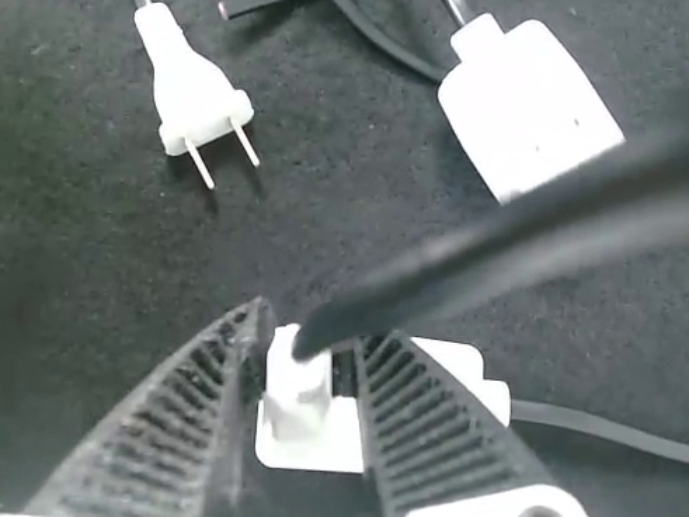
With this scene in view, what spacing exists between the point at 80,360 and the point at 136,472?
0.079 metres

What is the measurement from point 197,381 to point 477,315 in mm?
84

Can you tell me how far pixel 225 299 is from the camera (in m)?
0.161

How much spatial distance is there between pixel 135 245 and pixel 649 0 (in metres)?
0.162

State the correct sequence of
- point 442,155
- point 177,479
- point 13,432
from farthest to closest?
point 442,155 → point 13,432 → point 177,479

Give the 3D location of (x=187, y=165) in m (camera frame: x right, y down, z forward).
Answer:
(-0.041, -0.025, 0.168)

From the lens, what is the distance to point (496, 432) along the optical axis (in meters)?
0.093

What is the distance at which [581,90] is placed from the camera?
15.2 cm

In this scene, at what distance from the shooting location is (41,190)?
6.45 inches

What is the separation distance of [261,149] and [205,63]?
0.026m

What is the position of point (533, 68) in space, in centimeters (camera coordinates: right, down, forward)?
(4.5, -4.5, 15.1)

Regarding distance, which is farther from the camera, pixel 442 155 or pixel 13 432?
pixel 442 155

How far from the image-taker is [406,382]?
10.6 centimetres

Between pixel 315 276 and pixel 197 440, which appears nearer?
pixel 197 440

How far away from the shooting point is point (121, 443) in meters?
0.090

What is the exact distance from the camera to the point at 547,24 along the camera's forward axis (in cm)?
18.2

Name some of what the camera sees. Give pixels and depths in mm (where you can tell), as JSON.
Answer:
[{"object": "white plug", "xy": [293, 394], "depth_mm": 118}, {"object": "white socket block", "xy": [466, 382]}, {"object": "black cord", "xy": [535, 239]}]

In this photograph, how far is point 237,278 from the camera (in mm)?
162
